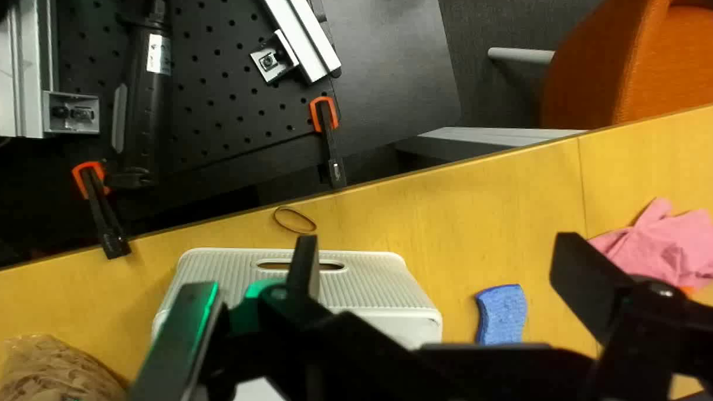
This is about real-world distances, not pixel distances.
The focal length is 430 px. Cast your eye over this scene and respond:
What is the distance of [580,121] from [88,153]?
847 millimetres

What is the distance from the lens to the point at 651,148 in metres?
0.62

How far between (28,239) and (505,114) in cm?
136.4

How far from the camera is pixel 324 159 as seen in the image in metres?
0.54

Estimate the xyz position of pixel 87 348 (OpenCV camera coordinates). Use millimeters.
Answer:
(-322, 177, 517)

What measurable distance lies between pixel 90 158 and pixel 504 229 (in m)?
0.52

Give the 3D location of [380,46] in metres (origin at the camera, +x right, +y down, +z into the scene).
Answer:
(0.029, -0.188, 0.526)

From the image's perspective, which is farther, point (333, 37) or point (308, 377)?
point (333, 37)

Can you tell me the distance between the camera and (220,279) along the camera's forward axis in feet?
1.48

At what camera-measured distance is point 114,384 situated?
19.49 inches

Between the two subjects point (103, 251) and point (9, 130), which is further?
point (103, 251)

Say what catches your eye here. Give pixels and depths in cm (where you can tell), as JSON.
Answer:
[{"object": "orange chair", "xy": [660, 70]}, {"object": "blue sponge", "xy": [502, 313], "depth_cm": 59.5}]

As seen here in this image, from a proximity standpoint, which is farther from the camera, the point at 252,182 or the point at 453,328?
the point at 453,328

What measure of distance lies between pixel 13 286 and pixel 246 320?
0.53m

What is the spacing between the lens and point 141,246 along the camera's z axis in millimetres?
511

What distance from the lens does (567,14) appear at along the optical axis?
145.8cm

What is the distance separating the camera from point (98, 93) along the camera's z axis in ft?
1.55

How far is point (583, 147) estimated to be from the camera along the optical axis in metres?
0.60
